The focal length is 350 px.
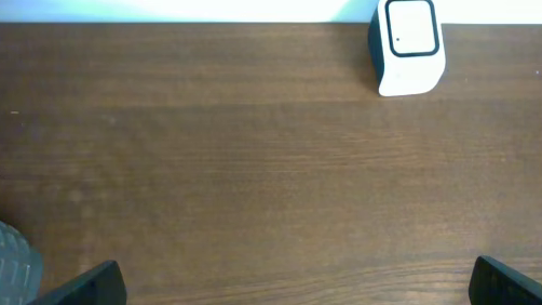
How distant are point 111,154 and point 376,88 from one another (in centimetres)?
38.2

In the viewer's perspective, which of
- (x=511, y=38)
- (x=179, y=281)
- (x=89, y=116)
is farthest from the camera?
(x=511, y=38)

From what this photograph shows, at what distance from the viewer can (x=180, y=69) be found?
1.731 feet

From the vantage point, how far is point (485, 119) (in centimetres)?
50.3

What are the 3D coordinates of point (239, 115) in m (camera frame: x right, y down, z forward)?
(-0.044, -0.052, 0.499)

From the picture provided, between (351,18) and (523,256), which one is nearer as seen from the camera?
(523,256)

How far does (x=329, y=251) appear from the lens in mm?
427

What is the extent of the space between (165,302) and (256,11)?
16.74 inches

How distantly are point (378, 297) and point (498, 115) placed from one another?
334 millimetres

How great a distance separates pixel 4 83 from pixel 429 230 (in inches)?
23.96

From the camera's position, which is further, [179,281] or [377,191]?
[377,191]

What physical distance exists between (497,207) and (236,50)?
436mm

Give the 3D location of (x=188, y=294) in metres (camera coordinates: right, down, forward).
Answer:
(-0.093, 0.162, 0.407)

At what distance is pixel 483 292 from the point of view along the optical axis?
8.5cm

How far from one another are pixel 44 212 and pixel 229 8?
37.4cm

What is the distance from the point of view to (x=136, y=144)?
480 mm

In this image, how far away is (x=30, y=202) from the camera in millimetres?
447

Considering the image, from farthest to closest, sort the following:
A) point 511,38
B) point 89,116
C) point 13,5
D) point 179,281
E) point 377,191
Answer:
1. point 511,38
2. point 13,5
3. point 89,116
4. point 377,191
5. point 179,281

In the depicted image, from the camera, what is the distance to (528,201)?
45.3cm

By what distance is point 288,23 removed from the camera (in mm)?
566

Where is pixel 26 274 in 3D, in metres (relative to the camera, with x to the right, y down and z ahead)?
(-0.248, 0.124, 0.375)

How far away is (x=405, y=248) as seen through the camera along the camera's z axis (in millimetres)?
428

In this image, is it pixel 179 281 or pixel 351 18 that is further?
pixel 351 18
